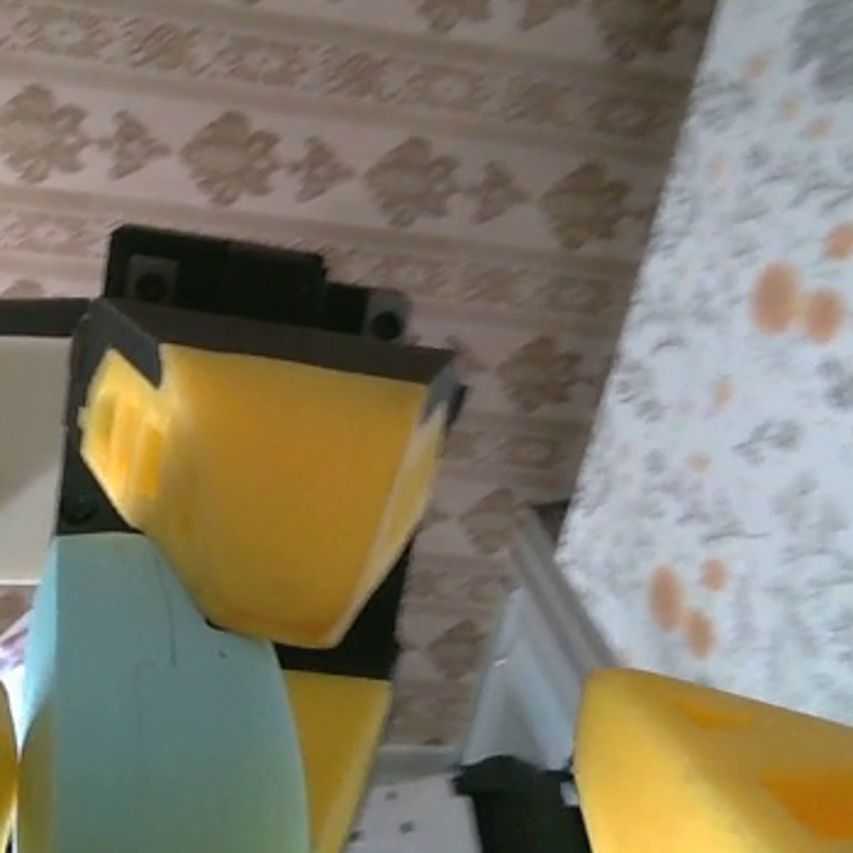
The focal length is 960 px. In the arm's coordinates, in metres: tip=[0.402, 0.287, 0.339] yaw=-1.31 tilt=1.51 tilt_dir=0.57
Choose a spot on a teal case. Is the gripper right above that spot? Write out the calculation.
Teal case: pixel (162, 768)
Going straight down, the gripper lands at: (297, 717)
Gap right in the picture ≈ 0.002 m
Gap up in the picture ≈ -0.007 m
Picture right, in the arm's axes = (cos(yaw), sin(yaw)) = (cos(-1.31), sin(-1.31)) = (0.258, -0.966)
Picture up, in the arm's axes = (-sin(yaw), cos(yaw)) = (0.966, 0.258)
Move = gap right × picture right + gap up × picture up = 0.002 × (0.258, -0.966) + (-0.007) × (0.966, 0.258) = (-0.006, -0.004) m
Target = tip + move = (0.402, 0.287) + (-0.006, -0.004) = (0.396, 0.283) m
Distance to move = √((-0.006)² + (-0.004)²) = 0.007 m
Lined up (within 0.02 m)? 0.007 < 0.02, so yes
